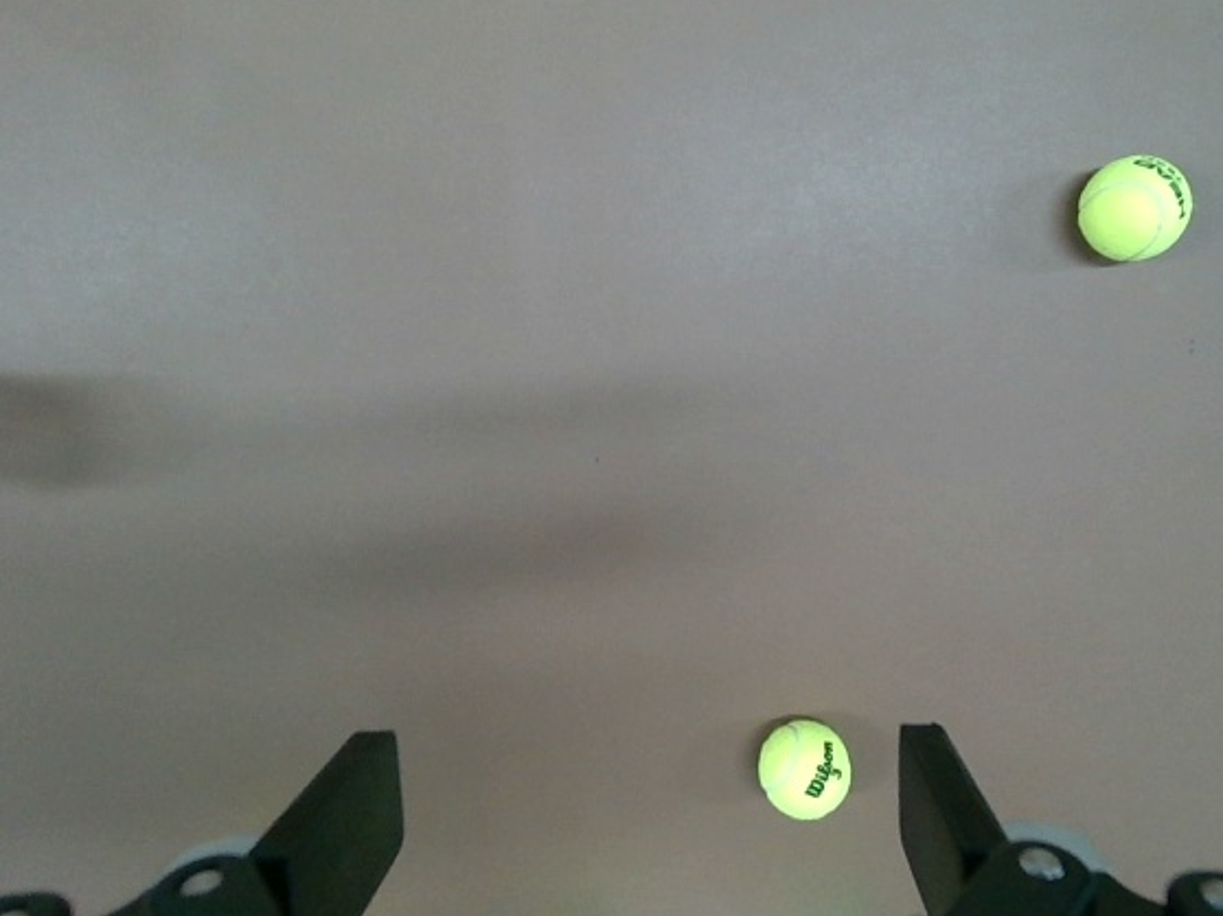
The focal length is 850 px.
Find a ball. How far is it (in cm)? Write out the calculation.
Location: (1136, 202)
Endpoints: (1135, 156), (1135, 259)
Size in pixels = 259 − 156 = 103 px
Actual size ≈ 6.4 cm
Distance from the camera = focal length × actual size ÷ size in pixels = 850 × 6.4 ÷ 103 = 52.8 cm
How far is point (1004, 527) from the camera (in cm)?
62.7
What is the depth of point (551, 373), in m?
0.611
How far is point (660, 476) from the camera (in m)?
0.625
